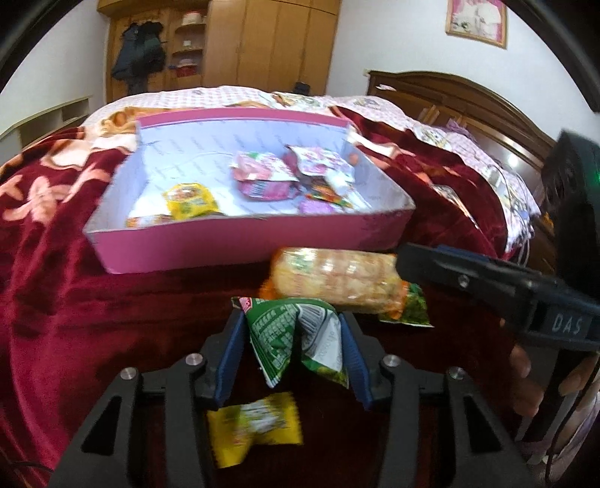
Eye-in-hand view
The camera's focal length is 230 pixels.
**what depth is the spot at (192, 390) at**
Its depth is about 6.1cm.

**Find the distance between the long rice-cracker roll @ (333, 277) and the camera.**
14.6cm or so.

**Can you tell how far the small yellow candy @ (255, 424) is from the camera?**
8.4cm from the camera.

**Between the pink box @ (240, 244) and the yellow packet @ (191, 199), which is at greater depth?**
The yellow packet is the farther one.

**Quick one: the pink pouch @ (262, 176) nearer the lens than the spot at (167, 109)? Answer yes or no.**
yes

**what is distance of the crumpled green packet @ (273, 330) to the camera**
Approximately 9.6cm.

